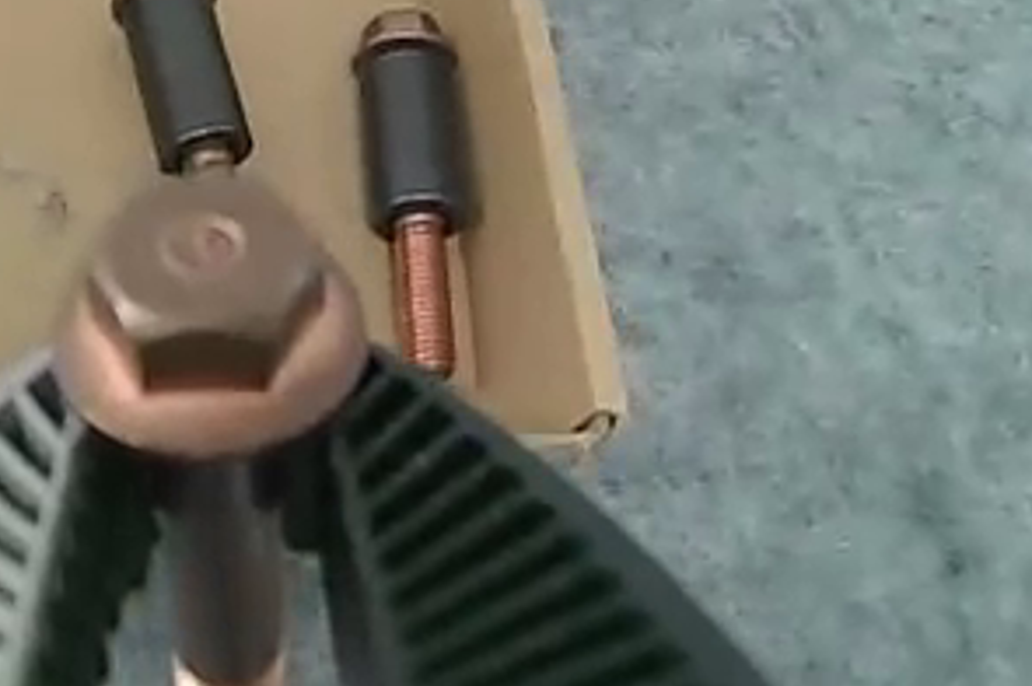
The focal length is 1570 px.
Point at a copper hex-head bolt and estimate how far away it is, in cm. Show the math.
Pixel: (421, 187)
Endpoints: (365, 199), (472, 185)
Apparent span = sqrt((472 - 365)**2 + (199 - 185)**2) = 108 px
Real span ~ 2.0 cm
Distance from the camera = focal length * real span / apparent span = 1570 * 2.0 / 108 = 29.1 cm
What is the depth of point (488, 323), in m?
0.29
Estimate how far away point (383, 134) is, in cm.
29.7
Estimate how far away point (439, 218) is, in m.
0.29
